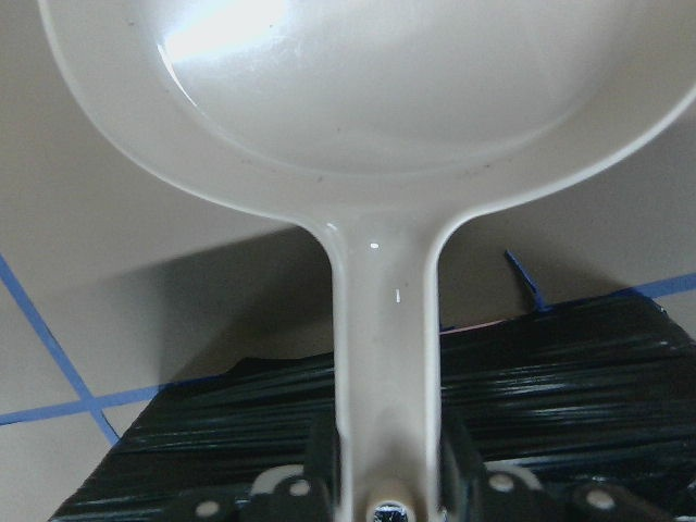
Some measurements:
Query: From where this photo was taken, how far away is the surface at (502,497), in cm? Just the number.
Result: 10.8
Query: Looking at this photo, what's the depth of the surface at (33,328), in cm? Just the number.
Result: 31.5
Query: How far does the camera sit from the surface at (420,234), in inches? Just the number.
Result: 5.5
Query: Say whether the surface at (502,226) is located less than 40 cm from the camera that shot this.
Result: Yes
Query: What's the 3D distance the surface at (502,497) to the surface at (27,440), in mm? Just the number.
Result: 373
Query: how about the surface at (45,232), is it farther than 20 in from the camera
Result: No
